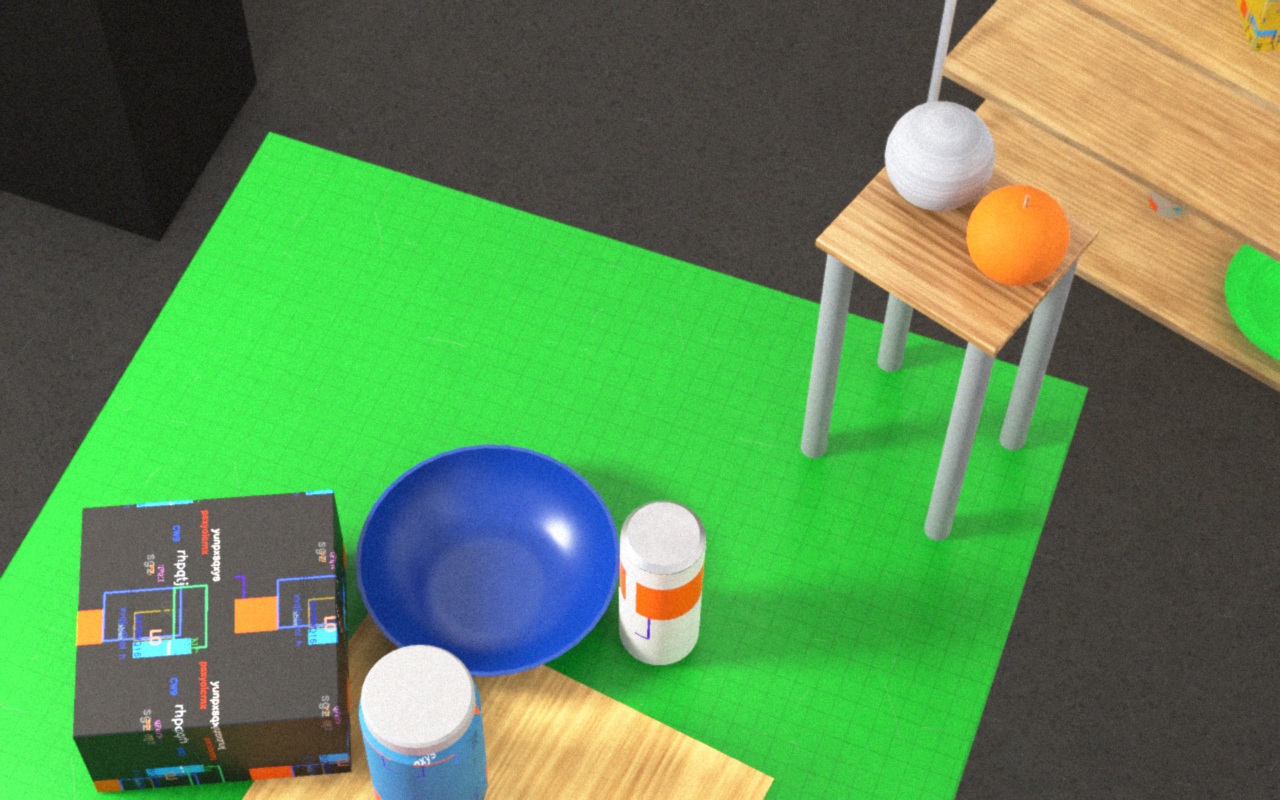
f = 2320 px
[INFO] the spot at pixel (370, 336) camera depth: 1.68 metres
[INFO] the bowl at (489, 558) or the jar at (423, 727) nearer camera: the jar
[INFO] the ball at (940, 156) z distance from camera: 1.38 metres
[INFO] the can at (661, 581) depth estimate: 1.43 metres
